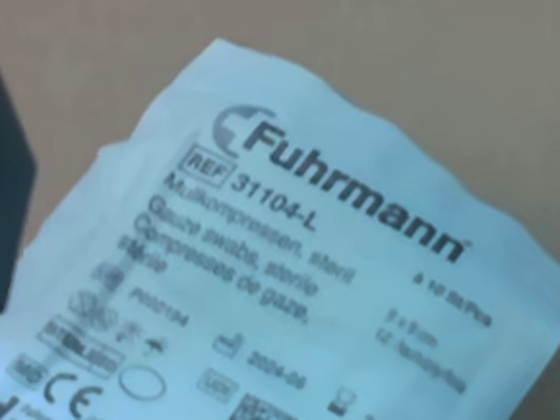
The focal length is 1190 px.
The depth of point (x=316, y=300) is 159mm.
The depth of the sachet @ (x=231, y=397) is 152mm.
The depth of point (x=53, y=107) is 221mm.
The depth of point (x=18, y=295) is 160mm.
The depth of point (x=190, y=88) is 179mm.
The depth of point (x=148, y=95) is 221mm.
